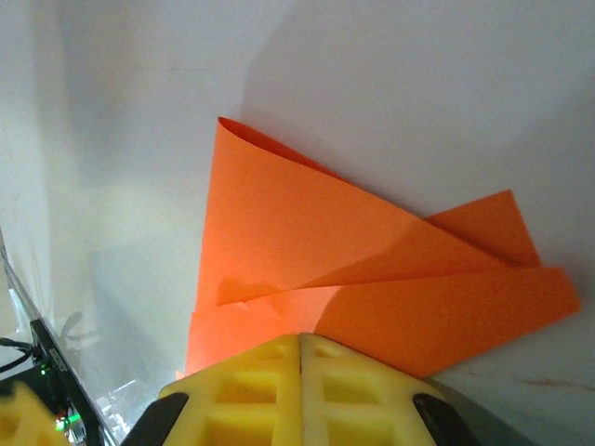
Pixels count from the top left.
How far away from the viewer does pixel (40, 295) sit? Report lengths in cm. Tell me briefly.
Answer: Pixel (40, 295) sits about 41.5 centimeters away.
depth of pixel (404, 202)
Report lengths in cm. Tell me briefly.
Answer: The depth is 6.9 centimeters.
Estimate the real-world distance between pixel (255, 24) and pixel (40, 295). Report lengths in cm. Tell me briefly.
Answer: Approximately 45.2 centimeters.
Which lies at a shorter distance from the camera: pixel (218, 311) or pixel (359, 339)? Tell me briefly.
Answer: Closer: pixel (359, 339)
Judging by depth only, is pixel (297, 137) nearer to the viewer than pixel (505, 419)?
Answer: no
